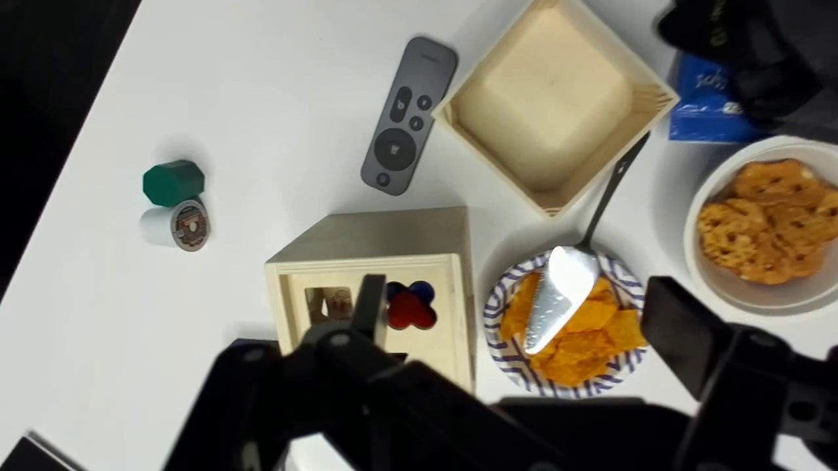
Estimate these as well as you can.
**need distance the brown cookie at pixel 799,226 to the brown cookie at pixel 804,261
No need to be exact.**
34 millimetres

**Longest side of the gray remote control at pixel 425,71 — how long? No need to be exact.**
140 millimetres

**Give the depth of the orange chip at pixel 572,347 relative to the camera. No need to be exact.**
455 millimetres

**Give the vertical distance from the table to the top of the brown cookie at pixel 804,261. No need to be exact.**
34 millimetres

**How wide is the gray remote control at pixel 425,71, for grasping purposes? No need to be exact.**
45 millimetres

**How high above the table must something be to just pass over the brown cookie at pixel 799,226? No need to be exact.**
35 millimetres

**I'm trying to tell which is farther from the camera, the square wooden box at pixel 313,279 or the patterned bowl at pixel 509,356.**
the patterned bowl

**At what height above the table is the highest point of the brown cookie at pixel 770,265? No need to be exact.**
35 millimetres

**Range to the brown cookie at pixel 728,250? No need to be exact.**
409 millimetres

